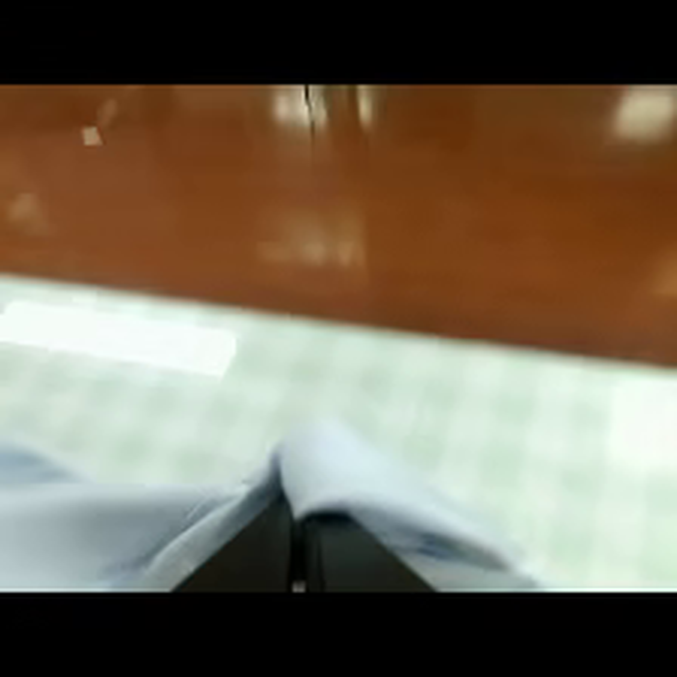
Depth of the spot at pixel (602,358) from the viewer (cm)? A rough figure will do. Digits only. 75
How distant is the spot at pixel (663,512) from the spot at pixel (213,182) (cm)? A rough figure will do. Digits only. 65
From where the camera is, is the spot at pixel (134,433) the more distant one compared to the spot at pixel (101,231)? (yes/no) No
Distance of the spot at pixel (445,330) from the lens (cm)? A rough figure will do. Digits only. 80
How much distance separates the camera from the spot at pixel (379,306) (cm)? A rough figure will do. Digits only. 83
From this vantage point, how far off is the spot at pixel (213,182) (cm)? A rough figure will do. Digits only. 92
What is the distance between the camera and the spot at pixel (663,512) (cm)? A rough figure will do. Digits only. 64
